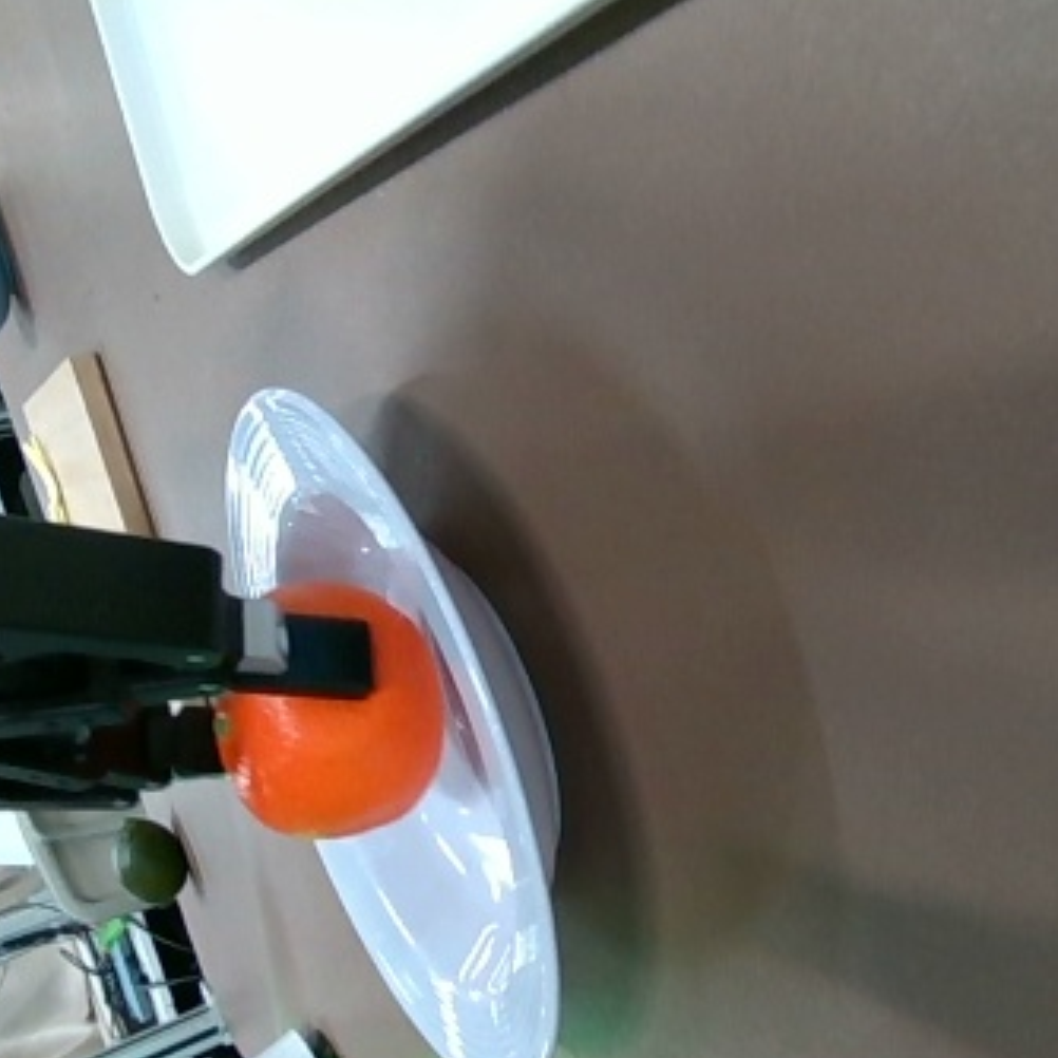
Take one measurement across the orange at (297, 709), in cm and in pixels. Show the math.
Real size ≈ 6.1 cm
Edge pixels: (216, 709), (445, 709)
Apparent size = 445 - 216 = 229 px
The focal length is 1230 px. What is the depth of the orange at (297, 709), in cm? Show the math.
Distance = focal length · real size / apparent size = 1230 · 6.1 / 229 = 32.8 cm
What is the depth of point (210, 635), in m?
0.289
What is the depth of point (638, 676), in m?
0.283
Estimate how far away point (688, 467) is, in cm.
23.9
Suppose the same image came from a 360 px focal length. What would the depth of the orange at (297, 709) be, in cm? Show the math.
Distance = focal length · real size / apparent size = 360 · 6.1 / 229 = 9.6 cm
